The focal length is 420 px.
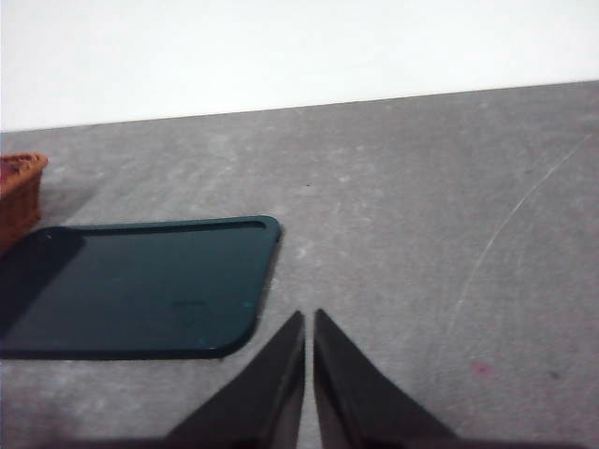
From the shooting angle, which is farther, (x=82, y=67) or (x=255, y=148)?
(x=82, y=67)

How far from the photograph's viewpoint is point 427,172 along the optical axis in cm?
45.2

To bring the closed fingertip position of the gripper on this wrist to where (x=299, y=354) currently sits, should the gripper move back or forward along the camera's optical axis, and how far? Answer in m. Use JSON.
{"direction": "back", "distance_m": 0.026}

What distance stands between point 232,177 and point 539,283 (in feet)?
1.132

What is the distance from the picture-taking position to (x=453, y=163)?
46.1 centimetres

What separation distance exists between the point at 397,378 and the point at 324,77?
0.533m

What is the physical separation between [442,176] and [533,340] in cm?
22.3

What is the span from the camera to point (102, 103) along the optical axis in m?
0.740

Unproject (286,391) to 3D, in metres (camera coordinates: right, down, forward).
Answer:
(-0.004, 0.034, 0.085)

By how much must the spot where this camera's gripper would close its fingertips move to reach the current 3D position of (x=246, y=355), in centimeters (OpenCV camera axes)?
(-4.0, 5.6, 15.0)

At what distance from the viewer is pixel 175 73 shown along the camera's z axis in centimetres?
69.6

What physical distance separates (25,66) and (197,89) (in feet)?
0.995

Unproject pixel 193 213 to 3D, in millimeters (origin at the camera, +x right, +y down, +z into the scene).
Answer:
(-120, -10, 443)

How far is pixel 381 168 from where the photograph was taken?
18.72 inches

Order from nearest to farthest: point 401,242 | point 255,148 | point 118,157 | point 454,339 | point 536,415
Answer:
point 536,415, point 454,339, point 401,242, point 255,148, point 118,157

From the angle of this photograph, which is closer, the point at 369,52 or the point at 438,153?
the point at 438,153

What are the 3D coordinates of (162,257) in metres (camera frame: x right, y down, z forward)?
(-0.129, 0.031, 0.376)

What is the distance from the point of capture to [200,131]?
669 mm

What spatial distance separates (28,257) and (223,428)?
422 mm

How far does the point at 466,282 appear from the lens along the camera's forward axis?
0.993 ft

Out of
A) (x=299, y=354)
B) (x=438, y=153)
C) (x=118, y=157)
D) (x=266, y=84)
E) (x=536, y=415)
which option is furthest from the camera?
(x=266, y=84)

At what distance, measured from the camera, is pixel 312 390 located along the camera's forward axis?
244 millimetres

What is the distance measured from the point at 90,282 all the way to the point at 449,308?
29.0 cm

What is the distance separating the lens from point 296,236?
0.383 meters

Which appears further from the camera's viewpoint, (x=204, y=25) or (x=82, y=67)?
(x=82, y=67)

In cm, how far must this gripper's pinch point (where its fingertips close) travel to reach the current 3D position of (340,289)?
19.4

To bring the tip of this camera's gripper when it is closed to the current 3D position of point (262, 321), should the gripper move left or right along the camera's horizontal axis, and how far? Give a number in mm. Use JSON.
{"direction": "left", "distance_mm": 32}
